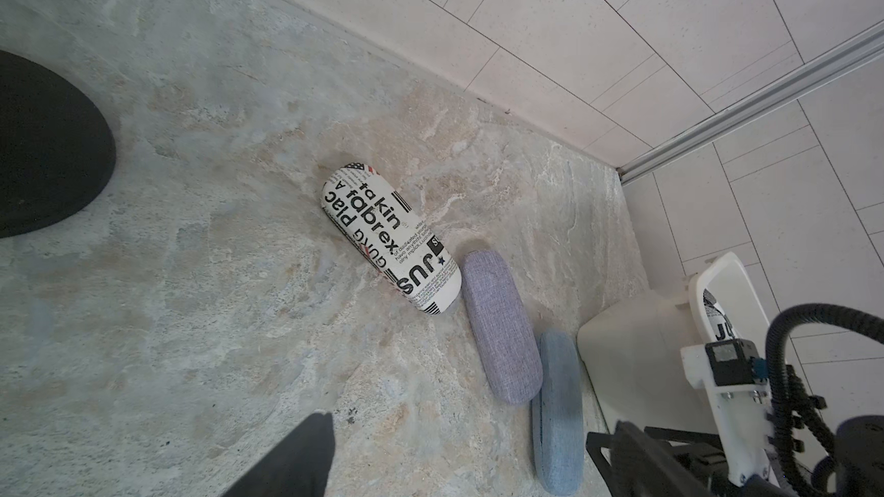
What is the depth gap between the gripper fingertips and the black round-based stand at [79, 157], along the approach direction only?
14.8 centimeters
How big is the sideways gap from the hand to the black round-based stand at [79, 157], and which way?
left by 24.8 centimeters
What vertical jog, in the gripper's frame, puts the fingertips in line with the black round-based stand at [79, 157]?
up by 3.0 centimeters
